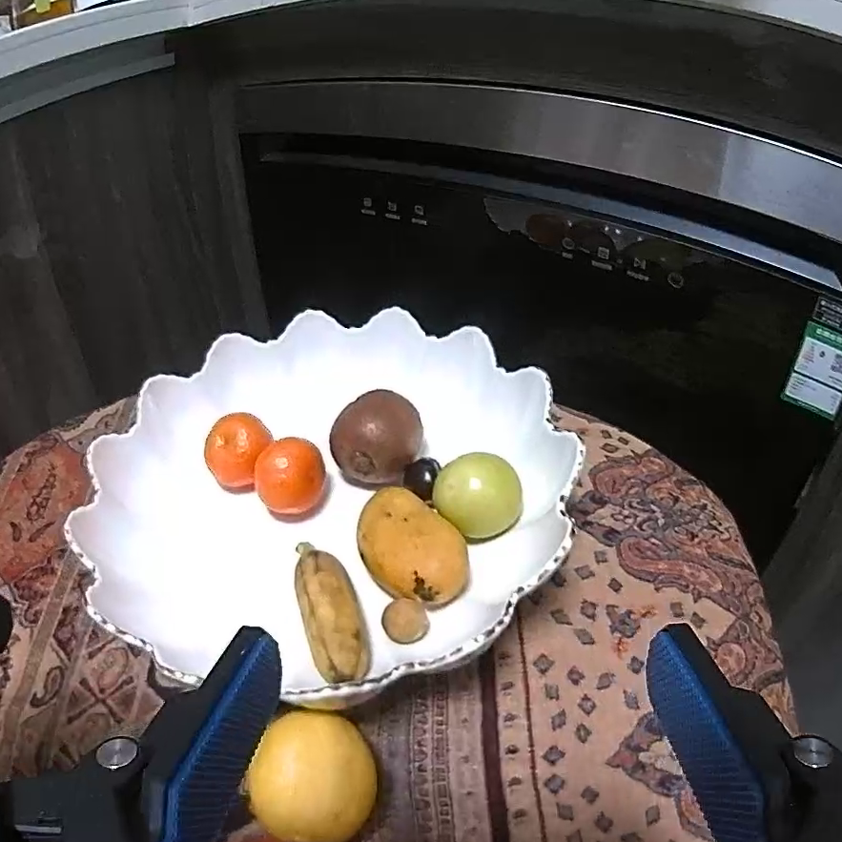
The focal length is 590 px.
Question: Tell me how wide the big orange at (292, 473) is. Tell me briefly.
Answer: My estimate is 42 millimeters.

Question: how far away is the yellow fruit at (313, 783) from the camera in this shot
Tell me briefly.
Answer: About 201 millimeters from the camera.

